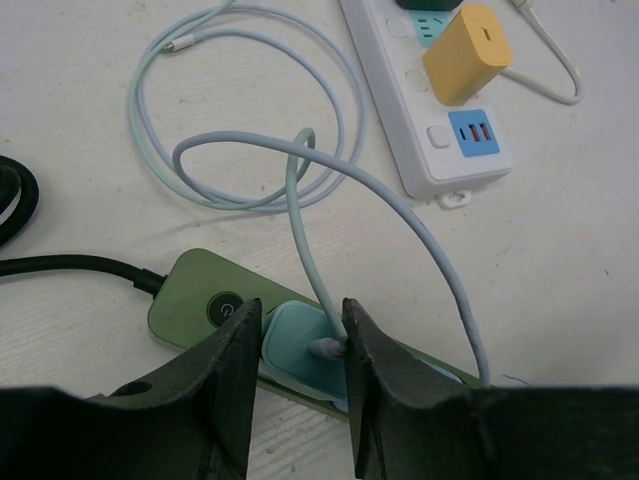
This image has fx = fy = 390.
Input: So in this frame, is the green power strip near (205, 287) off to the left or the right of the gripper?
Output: left
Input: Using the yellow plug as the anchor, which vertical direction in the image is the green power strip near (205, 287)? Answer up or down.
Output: down
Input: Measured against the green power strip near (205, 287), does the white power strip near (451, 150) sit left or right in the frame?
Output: right
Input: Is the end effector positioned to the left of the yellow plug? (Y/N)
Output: Y.
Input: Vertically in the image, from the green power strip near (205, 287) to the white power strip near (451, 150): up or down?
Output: up
